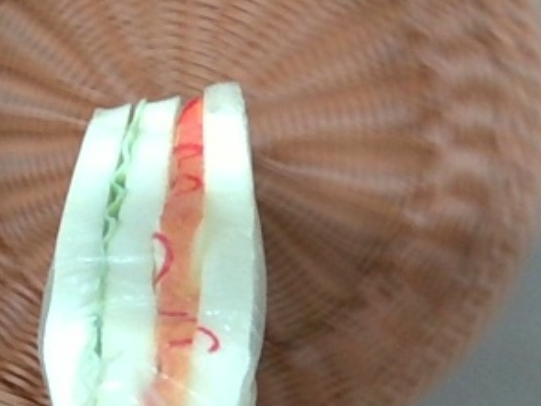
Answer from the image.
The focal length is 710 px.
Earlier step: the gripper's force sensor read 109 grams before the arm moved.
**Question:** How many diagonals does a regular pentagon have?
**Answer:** Five diagonals

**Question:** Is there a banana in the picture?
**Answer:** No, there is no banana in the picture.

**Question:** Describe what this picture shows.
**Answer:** A toy-like or wrapped sandwich with white layers and green and orange-red fillings is seen in front of a round brown woven wicker surface.

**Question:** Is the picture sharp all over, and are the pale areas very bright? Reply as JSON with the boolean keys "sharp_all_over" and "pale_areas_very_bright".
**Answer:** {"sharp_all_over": false, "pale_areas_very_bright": true}

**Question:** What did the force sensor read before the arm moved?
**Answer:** The force sensor read 109 grams before the arm moved.

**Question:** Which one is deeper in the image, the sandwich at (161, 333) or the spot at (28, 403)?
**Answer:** the spot at (28, 403)

